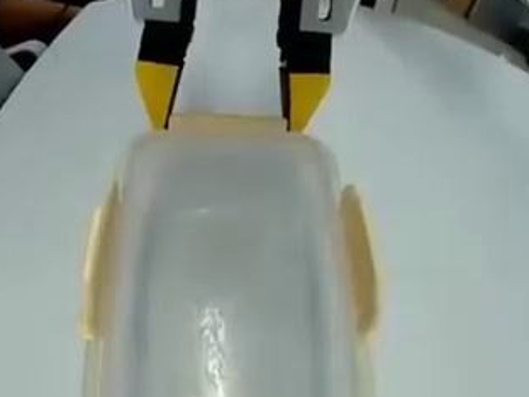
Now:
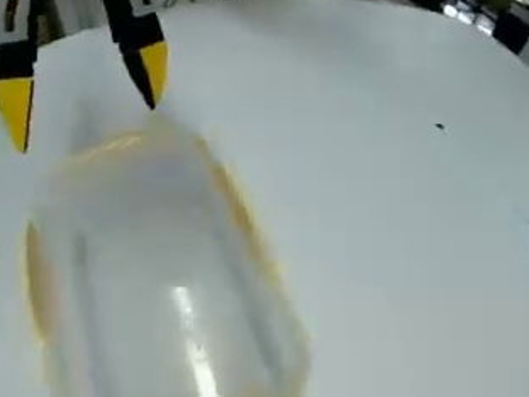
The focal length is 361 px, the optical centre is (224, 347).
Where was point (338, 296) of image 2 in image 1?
[410, 386]
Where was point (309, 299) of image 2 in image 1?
[381, 380]
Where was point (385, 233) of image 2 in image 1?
[474, 334]
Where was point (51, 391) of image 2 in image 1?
[73, 376]
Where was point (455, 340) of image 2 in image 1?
out of view
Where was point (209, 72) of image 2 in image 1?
[347, 83]
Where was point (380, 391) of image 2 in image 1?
out of view
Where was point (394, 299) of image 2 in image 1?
out of view
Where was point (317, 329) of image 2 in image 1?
out of view
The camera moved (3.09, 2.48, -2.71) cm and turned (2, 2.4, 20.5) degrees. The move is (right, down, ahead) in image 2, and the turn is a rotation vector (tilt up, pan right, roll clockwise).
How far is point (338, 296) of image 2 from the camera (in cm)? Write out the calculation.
Same point in image 1: (410, 386)
Lens distortion: too large to triangulate
Depth by eye ≈ 22.5 cm
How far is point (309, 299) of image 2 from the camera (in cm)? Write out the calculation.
Same point in image 1: (381, 380)
Lens distortion: too large to triangulate
Depth by eye ≈ 22.5 cm
